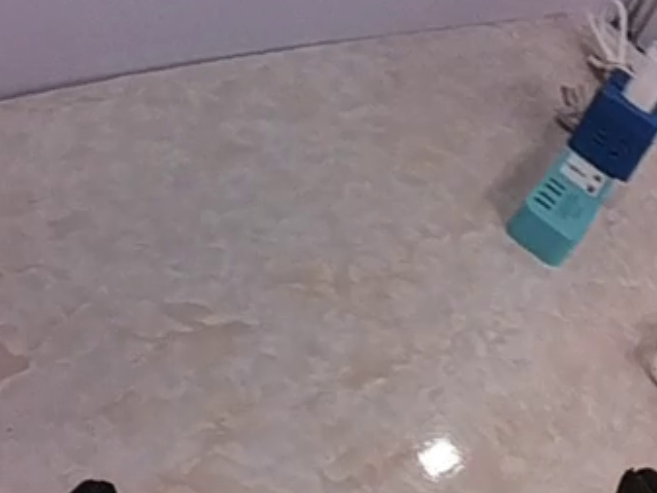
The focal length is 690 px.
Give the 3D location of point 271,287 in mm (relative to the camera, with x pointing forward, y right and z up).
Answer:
(404, -33, -24)

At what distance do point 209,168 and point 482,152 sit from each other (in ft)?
0.74

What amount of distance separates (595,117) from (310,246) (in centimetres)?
25.1

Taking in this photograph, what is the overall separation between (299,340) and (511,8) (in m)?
0.48

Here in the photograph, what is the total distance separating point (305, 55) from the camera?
21.98 inches

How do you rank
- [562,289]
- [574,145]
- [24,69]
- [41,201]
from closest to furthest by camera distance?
1. [41,201]
2. [24,69]
3. [562,289]
4. [574,145]

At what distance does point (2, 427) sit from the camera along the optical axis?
0.30 m

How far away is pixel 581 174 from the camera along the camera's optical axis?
1.687ft

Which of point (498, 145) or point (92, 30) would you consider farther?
point (498, 145)

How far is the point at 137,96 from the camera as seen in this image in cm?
47.2

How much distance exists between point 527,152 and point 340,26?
194 millimetres

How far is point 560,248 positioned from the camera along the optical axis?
18.56 inches

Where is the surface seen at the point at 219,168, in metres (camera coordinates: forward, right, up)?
(0.453, -0.073, 0.051)

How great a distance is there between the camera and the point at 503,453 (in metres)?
0.38

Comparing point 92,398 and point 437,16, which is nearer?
point 92,398

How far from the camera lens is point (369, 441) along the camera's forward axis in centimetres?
35.9

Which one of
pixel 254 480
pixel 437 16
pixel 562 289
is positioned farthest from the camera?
pixel 437 16

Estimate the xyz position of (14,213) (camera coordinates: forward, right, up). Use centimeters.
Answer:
(38.2, -18.7, 1.6)

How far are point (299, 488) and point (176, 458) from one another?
0.204 feet

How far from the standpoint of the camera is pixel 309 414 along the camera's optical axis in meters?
0.36

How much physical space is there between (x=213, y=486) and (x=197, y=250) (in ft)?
0.47

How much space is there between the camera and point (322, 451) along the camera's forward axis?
0.35 m

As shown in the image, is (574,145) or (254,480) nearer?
(254,480)
